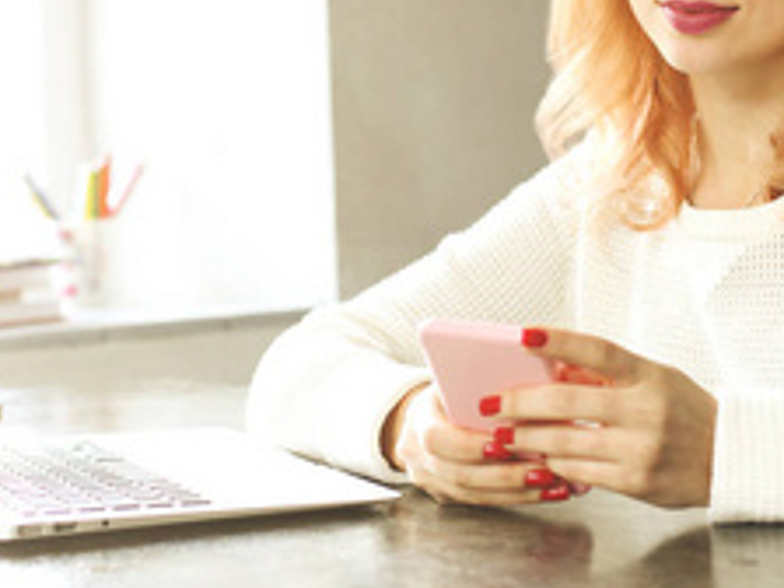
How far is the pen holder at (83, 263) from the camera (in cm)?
264.3
